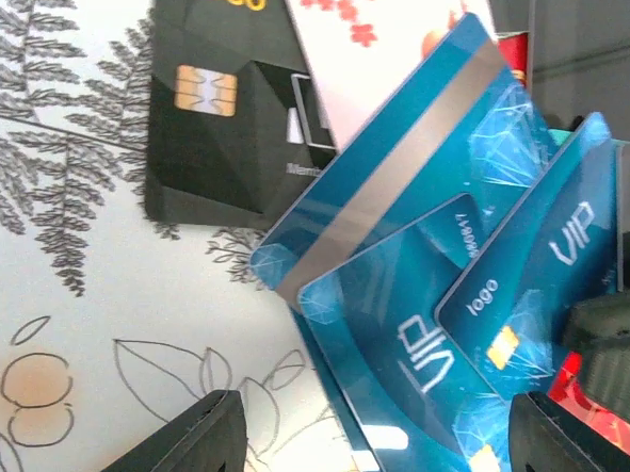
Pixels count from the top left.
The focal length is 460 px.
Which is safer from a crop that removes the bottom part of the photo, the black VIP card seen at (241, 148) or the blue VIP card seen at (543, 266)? the black VIP card
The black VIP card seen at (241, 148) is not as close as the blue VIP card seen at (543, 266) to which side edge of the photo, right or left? right
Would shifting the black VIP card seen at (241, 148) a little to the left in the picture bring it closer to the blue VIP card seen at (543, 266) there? no
